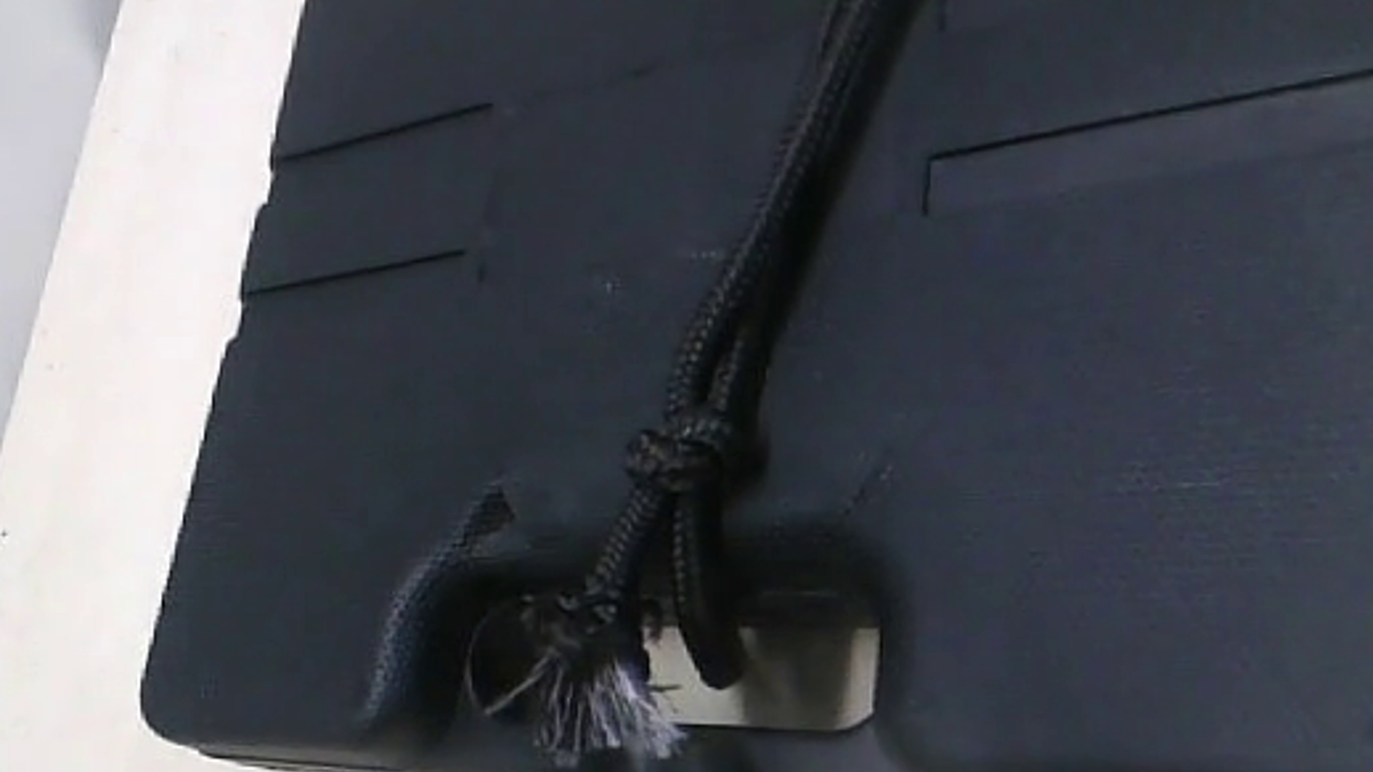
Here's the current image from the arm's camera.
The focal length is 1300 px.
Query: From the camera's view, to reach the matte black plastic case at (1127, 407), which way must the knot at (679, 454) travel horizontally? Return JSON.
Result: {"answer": "right"}
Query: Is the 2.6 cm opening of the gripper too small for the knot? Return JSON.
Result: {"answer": false}
